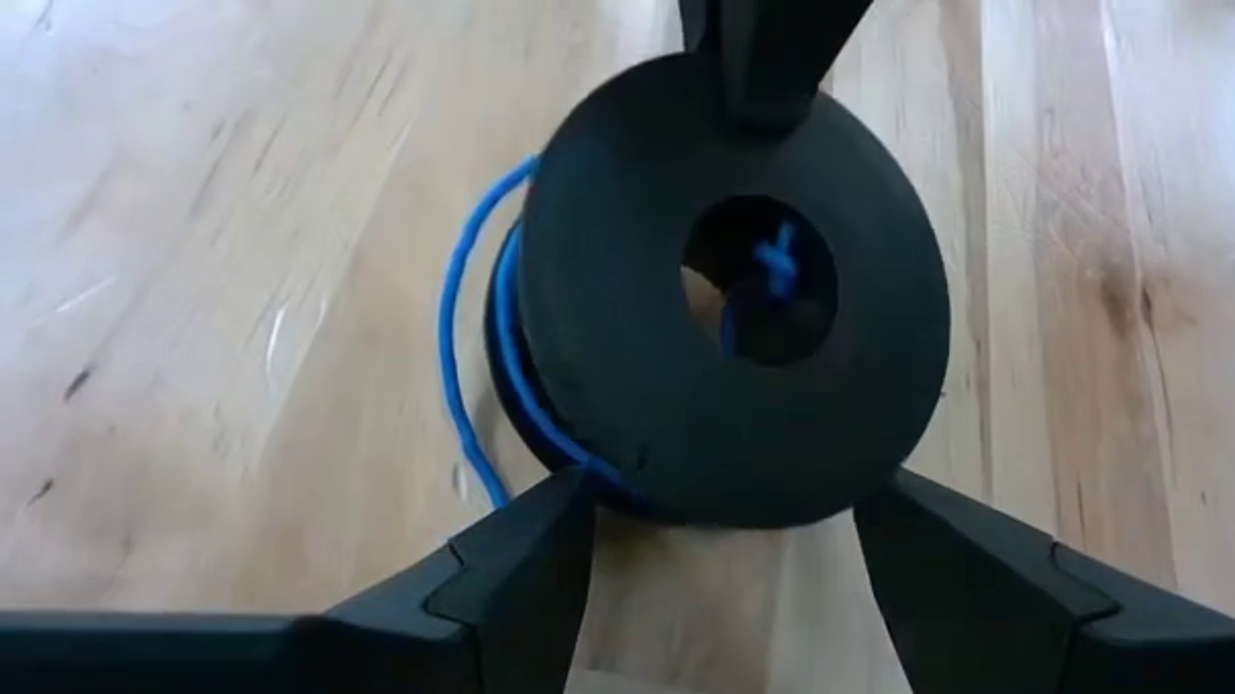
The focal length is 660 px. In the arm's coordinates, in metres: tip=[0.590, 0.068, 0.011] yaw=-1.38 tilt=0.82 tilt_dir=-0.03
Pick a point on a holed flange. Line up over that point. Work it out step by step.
Holed flange: pixel (725, 288)
Going straight down, the gripper lands at: (718, 487)
Error right in the picture ≈ -0.003 m
Error up in the picture ≈ 0.026 m
Picture right, in the arm's axes = (cos(yaw), sin(yaw)) = (cos(-1.38), sin(-1.38)) = (0.190, -0.982)
Picture up, in the arm's axes = (-sin(yaw), cos(yaw)) = (0.982, 0.190)
Move = error right · picture right + error up · picture up = -0.003 · (0.190, -0.982) + 0.026 · (0.982, 0.190) = (0.025, 0.008) m
Target = tip + move = (0.590, 0.068) + (0.025, 0.008) = (0.615, 0.076) m
Length of the move = √(0.025² + 0.008²) = 0.026 m
Already lined up (within 0.02 m)? 0.026 ≥ 0.02, so no
